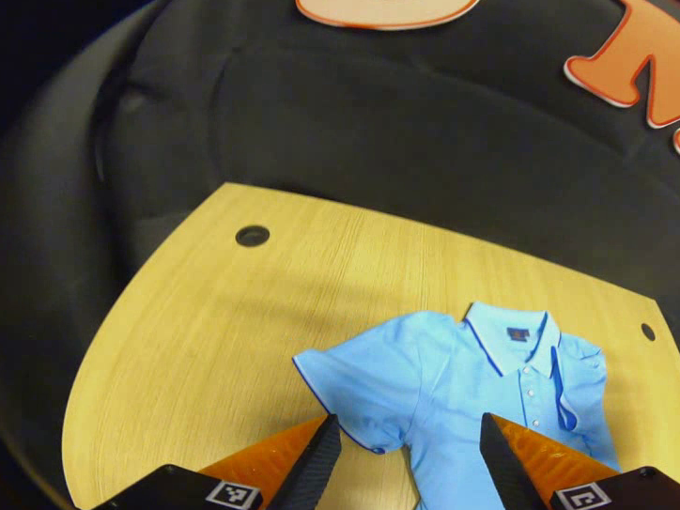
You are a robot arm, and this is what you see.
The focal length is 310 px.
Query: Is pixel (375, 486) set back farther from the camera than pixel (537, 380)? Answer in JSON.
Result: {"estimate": false}
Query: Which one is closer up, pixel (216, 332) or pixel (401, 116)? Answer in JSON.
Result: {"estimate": "pixel (216, 332)"}
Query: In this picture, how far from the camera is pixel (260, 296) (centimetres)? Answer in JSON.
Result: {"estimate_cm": 40.7}
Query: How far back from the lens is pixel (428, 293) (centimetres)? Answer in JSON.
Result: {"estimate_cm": 44.0}
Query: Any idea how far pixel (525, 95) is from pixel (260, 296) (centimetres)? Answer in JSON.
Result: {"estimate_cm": 49.1}
